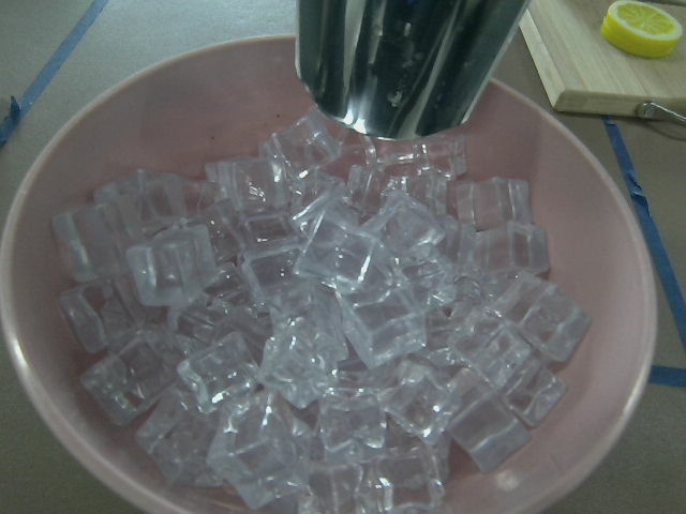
[INFO] estimated depth of the surface at [54, 96]: 32.6 centimeters
[INFO] the surface at [569, 58] depth value: 38.3 centimeters
[INFO] farther from camera (the surface at [556, 428] vs the surface at [580, 130]): the surface at [580, 130]
[INFO] depth to the surface at [283, 176]: 22.3 centimeters
[INFO] the surface at [219, 129] depth value: 22.4 centimeters
